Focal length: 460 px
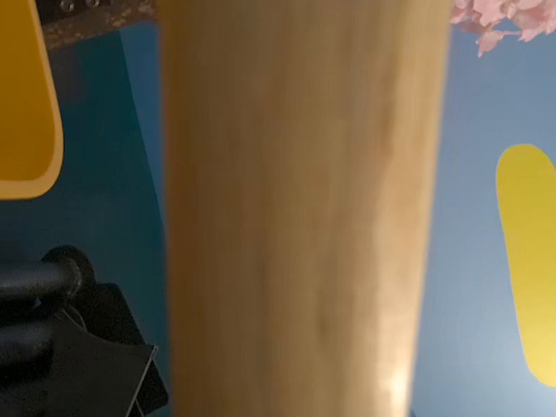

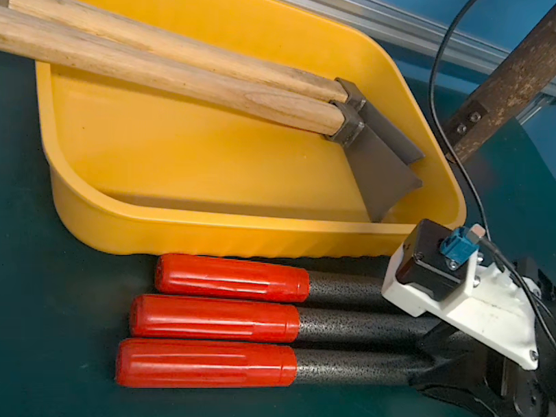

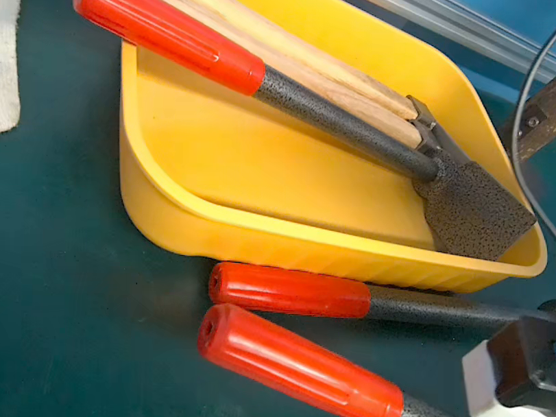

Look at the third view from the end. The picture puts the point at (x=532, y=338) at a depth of 26.8 inches.
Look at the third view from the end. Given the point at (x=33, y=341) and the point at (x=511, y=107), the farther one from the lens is the point at (x=511, y=107).
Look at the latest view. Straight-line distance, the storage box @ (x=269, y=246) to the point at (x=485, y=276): 7.0 inches.
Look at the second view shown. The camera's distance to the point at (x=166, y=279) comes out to 11.5 inches.
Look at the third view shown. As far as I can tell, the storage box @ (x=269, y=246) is 10.5 inches from the camera.
